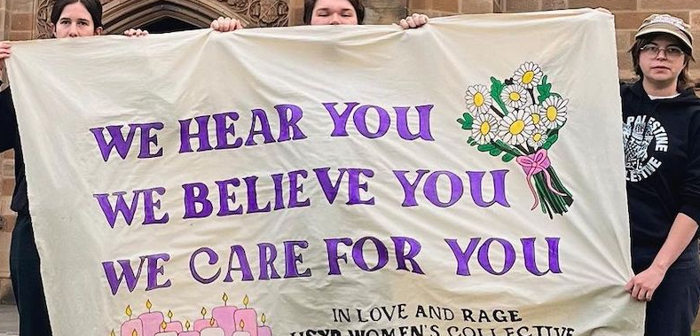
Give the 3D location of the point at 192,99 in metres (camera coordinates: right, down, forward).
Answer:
(-0.59, -0.26, 4.36)

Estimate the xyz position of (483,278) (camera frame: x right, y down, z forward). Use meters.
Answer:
(0.48, 0.40, 4.13)

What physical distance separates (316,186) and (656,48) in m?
1.29

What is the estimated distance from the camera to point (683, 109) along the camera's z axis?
397 cm

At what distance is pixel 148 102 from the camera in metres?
4.39

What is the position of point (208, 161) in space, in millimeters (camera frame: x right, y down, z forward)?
(-531, -23, 4332)

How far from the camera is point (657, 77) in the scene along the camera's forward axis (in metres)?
3.97

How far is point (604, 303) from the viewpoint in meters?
4.01

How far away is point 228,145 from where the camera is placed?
14.1 ft

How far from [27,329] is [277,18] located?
989 cm

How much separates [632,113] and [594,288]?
63 cm

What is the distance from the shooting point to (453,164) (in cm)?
424

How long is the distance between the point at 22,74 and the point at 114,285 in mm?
917

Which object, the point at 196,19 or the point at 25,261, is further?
the point at 196,19

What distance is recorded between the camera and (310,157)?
14.0 ft

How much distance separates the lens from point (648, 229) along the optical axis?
13.0ft

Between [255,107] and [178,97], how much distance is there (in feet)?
0.96

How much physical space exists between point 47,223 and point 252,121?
833mm

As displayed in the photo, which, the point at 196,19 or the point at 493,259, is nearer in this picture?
the point at 493,259

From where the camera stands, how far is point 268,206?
4.23 metres
